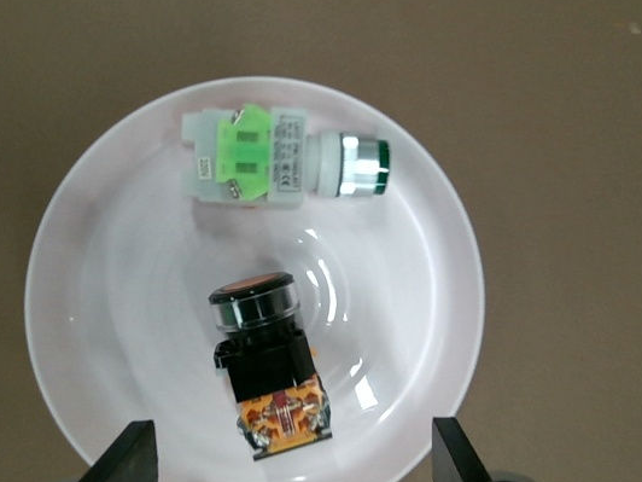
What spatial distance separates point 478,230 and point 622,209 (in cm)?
7.5

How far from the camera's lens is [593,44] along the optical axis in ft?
0.744

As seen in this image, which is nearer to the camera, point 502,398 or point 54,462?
point 54,462

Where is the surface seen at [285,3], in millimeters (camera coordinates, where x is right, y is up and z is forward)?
(-16, 105, 210)

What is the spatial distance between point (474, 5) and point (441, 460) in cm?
19.8

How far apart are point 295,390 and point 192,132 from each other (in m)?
0.109

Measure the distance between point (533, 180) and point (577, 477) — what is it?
0.481 feet

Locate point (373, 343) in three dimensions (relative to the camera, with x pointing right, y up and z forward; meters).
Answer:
(0.024, -0.046, 0.209)

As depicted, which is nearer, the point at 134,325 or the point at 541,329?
the point at 134,325

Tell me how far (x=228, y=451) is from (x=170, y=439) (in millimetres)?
25

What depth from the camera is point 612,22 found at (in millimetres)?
228

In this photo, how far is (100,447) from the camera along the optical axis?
18.6 cm

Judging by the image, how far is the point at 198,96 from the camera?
18.8cm

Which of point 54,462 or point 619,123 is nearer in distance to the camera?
point 54,462

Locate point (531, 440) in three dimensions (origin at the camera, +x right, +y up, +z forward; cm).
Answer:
(10.1, -9.6, 21.9)

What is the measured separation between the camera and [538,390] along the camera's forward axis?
22.0 centimetres

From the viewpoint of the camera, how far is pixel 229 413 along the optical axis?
20.2 cm

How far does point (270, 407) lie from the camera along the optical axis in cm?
18.0

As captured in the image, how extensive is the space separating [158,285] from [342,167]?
93mm

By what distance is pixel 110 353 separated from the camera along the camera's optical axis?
0.196 meters

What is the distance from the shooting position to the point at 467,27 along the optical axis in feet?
0.720
